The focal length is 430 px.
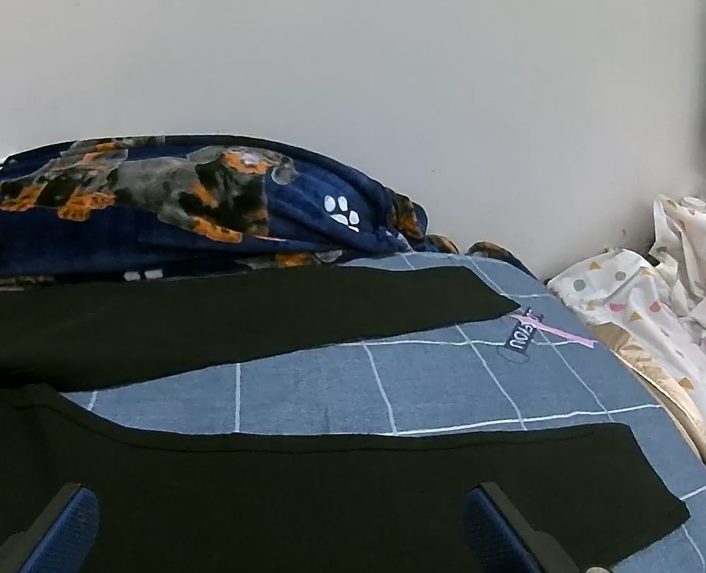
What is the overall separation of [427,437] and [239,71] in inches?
23.14

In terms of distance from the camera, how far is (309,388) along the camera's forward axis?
36.7 cm

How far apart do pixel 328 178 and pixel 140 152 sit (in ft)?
0.937

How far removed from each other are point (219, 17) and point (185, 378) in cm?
55.8

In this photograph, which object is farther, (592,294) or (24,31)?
(592,294)

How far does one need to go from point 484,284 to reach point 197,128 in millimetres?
495

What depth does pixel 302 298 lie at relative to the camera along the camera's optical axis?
49.9cm

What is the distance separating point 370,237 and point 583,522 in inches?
19.17

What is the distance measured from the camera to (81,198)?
1.555 feet

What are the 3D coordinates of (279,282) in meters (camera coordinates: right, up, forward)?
(-0.089, 0.005, 0.522)

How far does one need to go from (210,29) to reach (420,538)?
0.704 m

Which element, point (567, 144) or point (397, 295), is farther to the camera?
point (567, 144)

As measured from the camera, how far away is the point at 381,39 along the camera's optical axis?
0.648 meters

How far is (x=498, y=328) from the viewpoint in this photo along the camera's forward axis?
0.516 meters

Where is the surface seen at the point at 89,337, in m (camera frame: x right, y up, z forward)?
(-0.251, -0.042, 0.360)

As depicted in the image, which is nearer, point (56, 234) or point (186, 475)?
point (186, 475)

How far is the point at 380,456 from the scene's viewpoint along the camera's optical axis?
299 mm

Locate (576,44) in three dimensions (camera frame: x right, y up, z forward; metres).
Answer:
(0.492, 0.531, 0.732)

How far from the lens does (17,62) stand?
1.582 ft

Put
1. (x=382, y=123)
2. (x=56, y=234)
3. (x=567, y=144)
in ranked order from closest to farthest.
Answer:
(x=56, y=234) → (x=382, y=123) → (x=567, y=144)

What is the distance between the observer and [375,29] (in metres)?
0.638

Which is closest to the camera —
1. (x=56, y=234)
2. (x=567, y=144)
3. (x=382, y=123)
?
(x=56, y=234)

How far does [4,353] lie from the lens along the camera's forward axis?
29.0 cm
